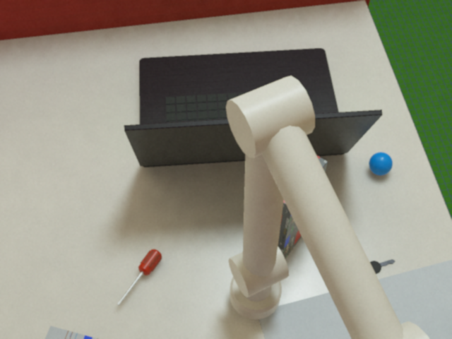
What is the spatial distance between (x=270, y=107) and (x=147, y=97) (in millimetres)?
620

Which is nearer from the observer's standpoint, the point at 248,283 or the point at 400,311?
the point at 248,283

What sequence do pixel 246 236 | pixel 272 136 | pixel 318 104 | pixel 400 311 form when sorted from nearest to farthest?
pixel 272 136, pixel 246 236, pixel 400 311, pixel 318 104

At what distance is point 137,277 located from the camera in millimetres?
968

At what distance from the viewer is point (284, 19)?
4.208ft

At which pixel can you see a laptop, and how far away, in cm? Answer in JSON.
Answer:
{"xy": [209, 94], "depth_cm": 116.0}

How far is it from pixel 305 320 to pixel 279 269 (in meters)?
0.137

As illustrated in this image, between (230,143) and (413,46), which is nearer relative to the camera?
(230,143)

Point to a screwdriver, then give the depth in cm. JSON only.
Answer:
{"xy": [145, 268], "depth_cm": 96.7}

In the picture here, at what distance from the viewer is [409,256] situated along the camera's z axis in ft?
3.299

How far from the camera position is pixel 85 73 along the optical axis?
3.947 feet

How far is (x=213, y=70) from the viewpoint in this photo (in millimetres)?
1193

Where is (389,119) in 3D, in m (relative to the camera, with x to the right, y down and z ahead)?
(0.297, -0.092, 1.150)

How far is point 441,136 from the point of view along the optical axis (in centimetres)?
223.7

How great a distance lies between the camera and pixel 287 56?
1.213 meters

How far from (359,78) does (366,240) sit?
340mm

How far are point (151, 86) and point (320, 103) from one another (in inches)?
12.30

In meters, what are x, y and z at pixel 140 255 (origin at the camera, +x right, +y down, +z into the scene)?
(-0.136, 0.136, 1.003)

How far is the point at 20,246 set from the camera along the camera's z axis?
1009 millimetres
